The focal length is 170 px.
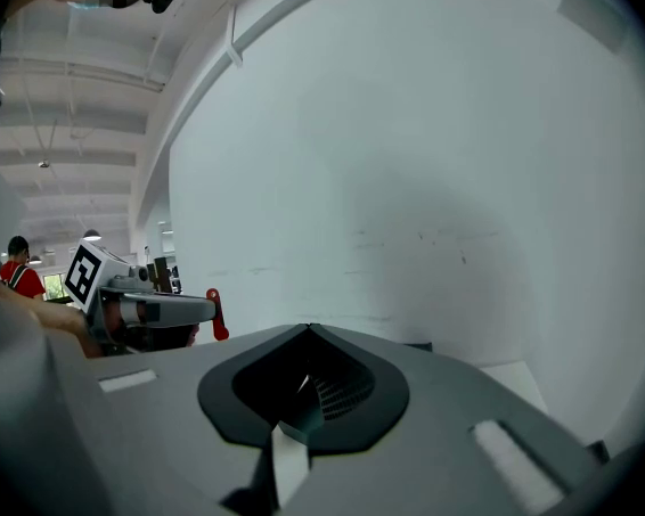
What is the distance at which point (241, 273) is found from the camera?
0.61m

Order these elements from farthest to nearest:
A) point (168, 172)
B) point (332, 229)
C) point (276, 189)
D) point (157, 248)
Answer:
point (157, 248) → point (168, 172) → point (276, 189) → point (332, 229)

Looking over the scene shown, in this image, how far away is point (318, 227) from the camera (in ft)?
1.40

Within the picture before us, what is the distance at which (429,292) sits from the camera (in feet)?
1.07

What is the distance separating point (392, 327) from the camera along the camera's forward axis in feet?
1.23

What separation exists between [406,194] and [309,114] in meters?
0.34

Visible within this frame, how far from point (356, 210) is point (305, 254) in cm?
17.6

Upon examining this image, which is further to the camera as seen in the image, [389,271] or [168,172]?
[168,172]

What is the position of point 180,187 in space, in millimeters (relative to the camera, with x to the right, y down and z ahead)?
(-915, -442, 852)

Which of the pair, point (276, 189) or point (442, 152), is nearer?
point (442, 152)

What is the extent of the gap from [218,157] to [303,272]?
0.63 m

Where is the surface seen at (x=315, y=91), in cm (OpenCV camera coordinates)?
(-1.4, -46.0, 35.5)

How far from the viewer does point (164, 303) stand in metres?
0.13

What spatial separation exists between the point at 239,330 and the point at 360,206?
70.4cm

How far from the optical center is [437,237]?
12.02 inches

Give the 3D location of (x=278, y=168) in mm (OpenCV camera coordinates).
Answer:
(-128, -264, 456)

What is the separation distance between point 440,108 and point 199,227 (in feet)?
3.35

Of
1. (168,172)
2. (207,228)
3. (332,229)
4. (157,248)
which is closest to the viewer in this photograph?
(332,229)

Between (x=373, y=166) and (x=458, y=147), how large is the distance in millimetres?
182

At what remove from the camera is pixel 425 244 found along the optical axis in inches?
12.54

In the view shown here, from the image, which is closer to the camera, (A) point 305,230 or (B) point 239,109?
(A) point 305,230

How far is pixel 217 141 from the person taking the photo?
1.959ft

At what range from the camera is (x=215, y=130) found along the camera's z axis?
595 mm
